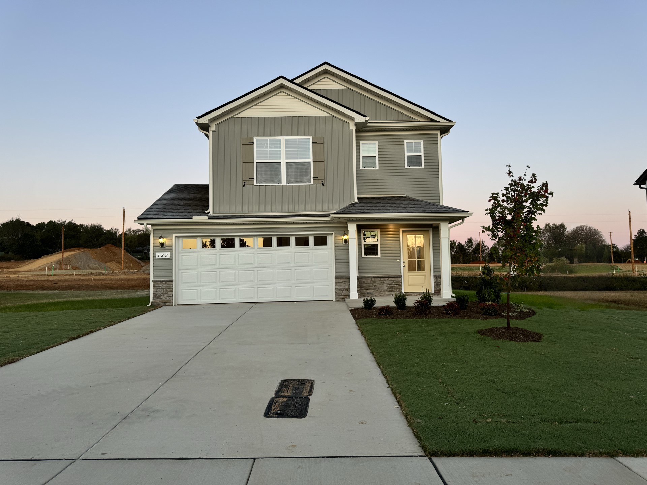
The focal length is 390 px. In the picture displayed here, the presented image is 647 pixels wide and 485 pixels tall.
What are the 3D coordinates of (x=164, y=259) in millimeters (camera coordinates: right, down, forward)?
(-5214, 547, 12695)

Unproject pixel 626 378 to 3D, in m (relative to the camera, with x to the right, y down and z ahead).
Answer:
(3.78, 1.69, 4.82)

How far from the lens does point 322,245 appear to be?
13.1 meters

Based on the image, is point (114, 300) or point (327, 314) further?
point (114, 300)

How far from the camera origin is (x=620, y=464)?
9.21 feet

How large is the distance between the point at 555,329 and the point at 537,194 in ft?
9.71

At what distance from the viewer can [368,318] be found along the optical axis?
9305 mm

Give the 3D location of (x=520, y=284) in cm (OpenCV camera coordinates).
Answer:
(1049, 223, 2058)

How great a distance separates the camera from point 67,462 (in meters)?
2.94

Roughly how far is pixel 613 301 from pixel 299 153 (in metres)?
13.4

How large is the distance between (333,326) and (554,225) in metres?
70.6

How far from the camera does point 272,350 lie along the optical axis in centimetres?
655

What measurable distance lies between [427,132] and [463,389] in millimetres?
11704

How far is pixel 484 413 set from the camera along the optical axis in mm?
3680

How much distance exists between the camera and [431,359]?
5699 mm

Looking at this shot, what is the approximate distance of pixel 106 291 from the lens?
22.9m

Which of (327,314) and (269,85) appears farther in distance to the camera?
(269,85)

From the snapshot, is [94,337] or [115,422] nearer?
[115,422]

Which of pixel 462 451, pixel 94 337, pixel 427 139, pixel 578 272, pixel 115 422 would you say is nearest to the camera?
pixel 462 451

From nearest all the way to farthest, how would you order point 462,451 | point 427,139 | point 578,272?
point 462,451, point 427,139, point 578,272

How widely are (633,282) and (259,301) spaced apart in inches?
806

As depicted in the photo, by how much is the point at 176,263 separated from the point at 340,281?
17.9ft

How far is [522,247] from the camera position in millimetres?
6980
